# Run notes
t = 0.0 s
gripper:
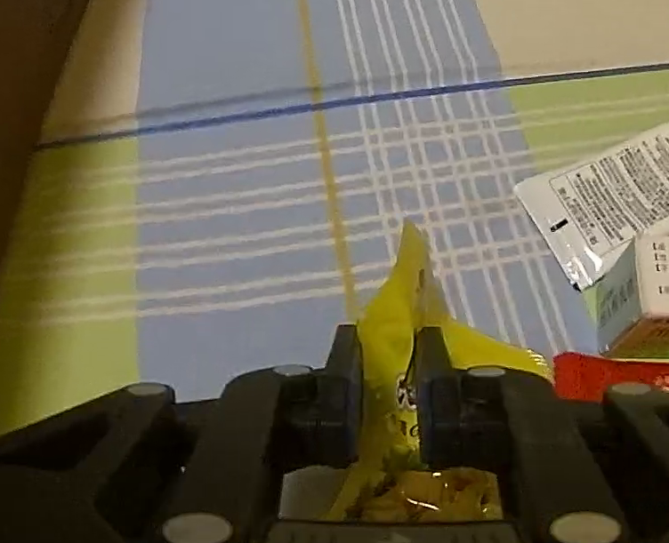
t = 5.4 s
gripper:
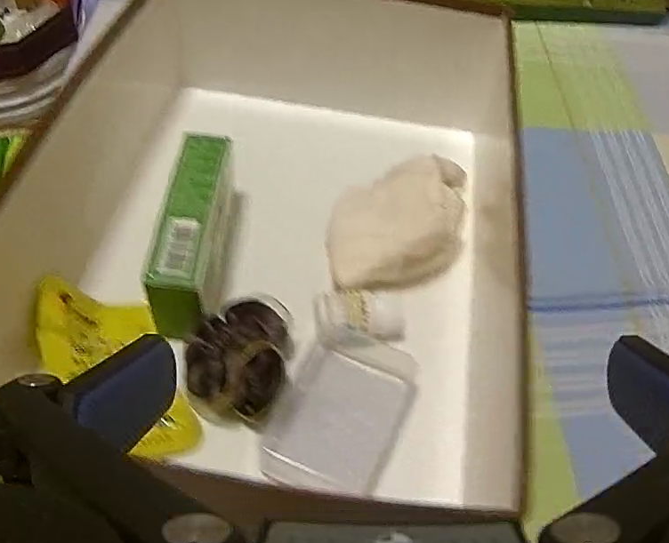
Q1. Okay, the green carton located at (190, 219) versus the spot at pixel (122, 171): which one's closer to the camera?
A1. That would be the green carton located at (190, 219).

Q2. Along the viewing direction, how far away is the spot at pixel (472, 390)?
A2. About 13.5 inches.

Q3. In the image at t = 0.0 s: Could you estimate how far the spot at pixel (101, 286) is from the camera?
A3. 8.1 inches or so.

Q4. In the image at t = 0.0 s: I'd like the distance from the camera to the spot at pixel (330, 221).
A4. Approximately 8.5 inches.

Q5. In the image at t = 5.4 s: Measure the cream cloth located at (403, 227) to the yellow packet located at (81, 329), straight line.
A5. Somewhere around 7.3 inches.

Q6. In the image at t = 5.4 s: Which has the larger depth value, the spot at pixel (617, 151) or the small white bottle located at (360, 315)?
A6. It would be the spot at pixel (617, 151).

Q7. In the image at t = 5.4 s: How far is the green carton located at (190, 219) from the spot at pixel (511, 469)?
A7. About 8.1 inches.

